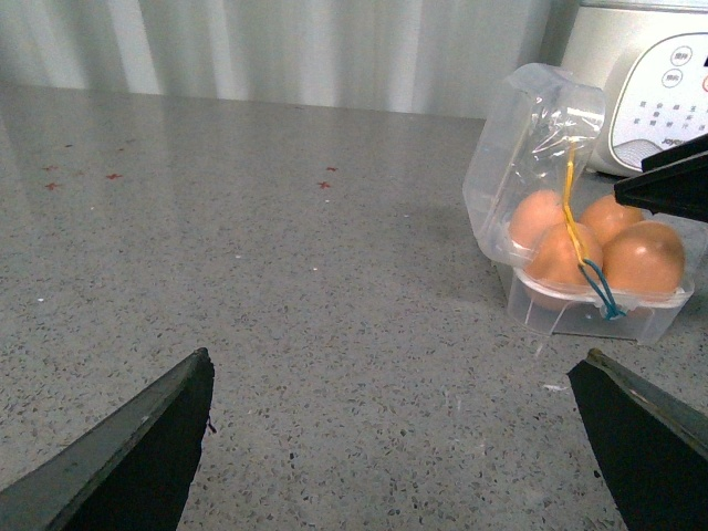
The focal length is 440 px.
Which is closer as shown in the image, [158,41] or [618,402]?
[618,402]

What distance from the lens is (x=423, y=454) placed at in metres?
0.194

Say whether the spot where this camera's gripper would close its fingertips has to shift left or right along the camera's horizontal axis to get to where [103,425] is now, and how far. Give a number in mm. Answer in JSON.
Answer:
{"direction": "left", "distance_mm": 51}

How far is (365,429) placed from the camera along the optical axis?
20.3 cm

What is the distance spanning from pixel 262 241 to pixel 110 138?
332 millimetres

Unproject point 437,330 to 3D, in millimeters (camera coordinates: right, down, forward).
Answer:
(51, 35, 265)

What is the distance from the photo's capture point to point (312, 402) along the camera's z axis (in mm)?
215

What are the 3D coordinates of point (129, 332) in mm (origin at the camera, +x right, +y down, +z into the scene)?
(-127, 34, 249)

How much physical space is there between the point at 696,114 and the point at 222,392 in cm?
51.3

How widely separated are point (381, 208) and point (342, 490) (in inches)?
10.79

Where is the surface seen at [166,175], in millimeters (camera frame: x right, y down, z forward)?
(-190, -99, 449)

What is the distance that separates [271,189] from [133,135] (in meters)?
0.249

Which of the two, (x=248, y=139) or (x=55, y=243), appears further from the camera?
(x=248, y=139)

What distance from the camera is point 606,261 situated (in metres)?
0.258

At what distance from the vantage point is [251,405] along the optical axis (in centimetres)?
21.1

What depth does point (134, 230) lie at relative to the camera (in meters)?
0.348

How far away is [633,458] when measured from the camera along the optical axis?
3.25 inches

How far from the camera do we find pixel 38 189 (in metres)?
0.404

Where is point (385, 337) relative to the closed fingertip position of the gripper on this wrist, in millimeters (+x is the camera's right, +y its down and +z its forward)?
(10, 17, 155)

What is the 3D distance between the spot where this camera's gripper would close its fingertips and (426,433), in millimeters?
117

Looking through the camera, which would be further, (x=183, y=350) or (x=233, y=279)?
(x=233, y=279)

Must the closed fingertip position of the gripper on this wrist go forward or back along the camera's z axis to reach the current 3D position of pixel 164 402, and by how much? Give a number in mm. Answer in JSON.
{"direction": "back", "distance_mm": 23}

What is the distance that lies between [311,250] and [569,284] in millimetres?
179

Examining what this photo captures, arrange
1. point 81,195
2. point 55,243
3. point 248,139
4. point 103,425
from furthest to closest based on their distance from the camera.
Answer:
point 248,139 > point 81,195 > point 55,243 > point 103,425

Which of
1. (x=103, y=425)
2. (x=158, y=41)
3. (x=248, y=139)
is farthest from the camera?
(x=158, y=41)

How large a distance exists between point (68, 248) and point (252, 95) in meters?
0.512

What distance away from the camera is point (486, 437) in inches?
7.98
